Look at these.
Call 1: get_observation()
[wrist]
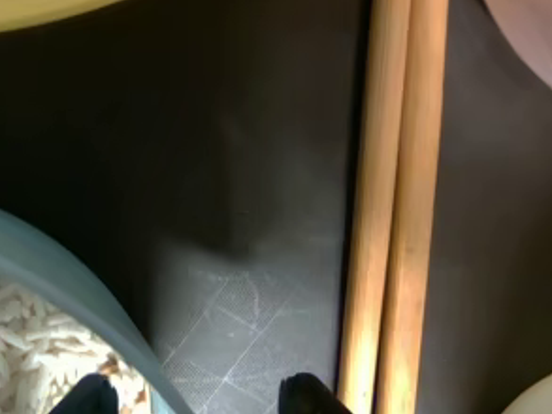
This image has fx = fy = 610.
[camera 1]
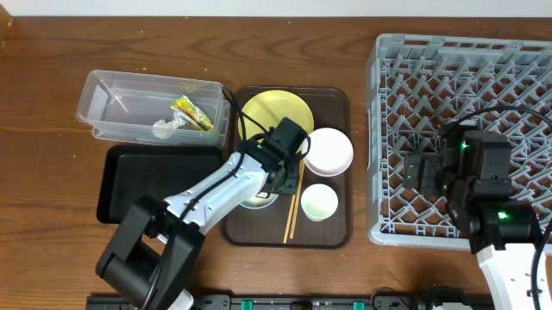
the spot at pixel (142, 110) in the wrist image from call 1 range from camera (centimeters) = 10.6
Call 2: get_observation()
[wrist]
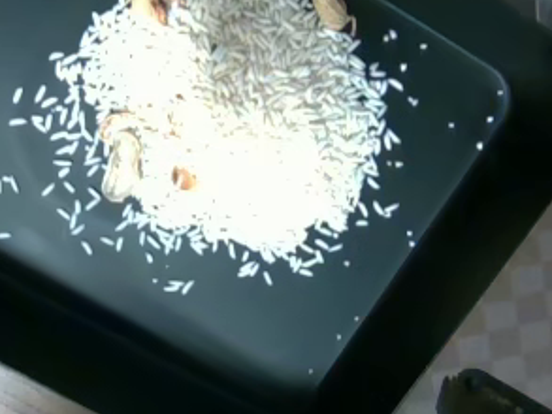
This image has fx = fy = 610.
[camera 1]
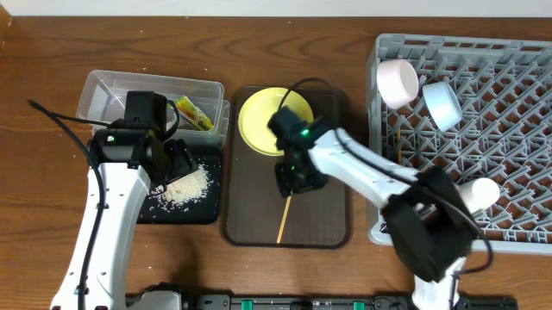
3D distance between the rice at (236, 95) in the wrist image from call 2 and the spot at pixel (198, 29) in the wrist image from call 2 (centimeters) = 2.7
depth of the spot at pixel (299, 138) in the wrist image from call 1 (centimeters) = 11.5
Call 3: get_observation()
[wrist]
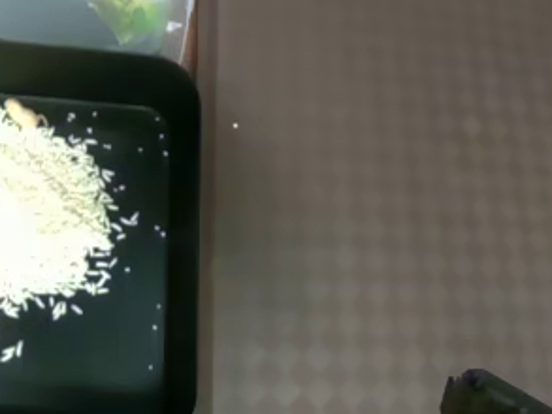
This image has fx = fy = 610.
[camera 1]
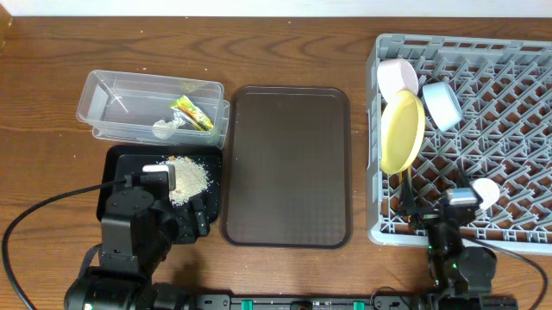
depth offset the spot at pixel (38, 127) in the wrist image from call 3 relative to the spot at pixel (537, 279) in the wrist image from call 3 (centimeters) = -6.7
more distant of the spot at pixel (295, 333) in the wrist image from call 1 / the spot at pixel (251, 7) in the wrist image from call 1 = spot at pixel (295, 333) in the wrist image from call 1
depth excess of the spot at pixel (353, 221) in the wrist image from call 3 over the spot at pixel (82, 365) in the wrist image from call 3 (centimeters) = 6.7
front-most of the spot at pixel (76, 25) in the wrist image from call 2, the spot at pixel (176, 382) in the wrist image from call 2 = spot at pixel (76, 25) in the wrist image from call 2
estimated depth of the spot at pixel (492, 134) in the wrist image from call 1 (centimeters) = 12.4
